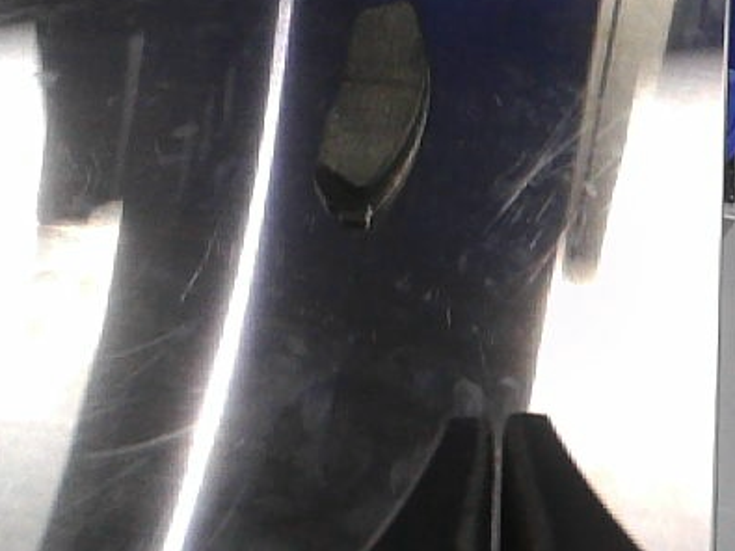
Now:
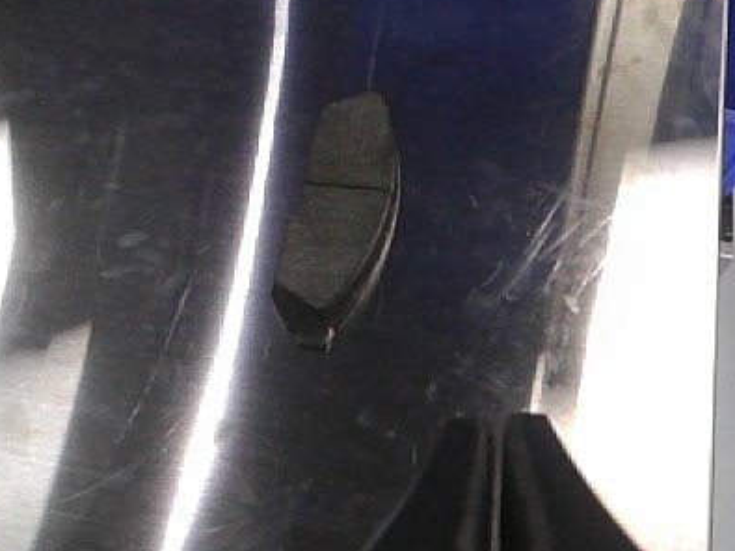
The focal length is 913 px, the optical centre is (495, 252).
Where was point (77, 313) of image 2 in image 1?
[138, 194]
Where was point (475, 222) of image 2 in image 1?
[499, 117]
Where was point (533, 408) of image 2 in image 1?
[556, 274]
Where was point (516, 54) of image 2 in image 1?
out of view
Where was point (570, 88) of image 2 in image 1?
[585, 1]
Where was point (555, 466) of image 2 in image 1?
on the gripper
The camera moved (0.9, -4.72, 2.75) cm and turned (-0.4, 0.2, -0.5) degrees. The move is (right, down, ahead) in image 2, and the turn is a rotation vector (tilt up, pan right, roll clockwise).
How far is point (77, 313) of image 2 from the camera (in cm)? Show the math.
In image 1: (138, 194)
Lens distortion: small
With the camera's turn undone = (138, 194) rotated by (0.4, -0.2, 0.5) degrees = (135, 184)
Disparity in y = 184 − 313 = -129 px
Pixels from centre = 184 − 252 = -68 px
Depth = (focal length × move down − pixels from centre × move ahead) ÷ disparity = (913 × (-4.72) − (-68) × 2.75) ÷ (-129) = (-4309.36 − (-187)) ÷ (-129) = -4122.36 ÷ (-129) = 32.0 cm
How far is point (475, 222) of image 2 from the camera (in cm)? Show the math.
In image 1: (499, 117)
Lens distortion: small
With the camera's turn undone = (499, 117) rotated by (0.4, -0.2, 0.5) degrees = (497, 111)
Disparity in y = 111 − 222 = -111 px
Pixels from centre = 111 − 252 = -141 px
Depth = (focal length × move down − pixels from centre × move ahead) ÷ disparity = (913 × (-4.72) − (-141) × 2.75) ÷ (-111) = (-4309.36 − (-387.75)) ÷ (-111) = -3921.61 ÷ (-111) = 35.3 cm
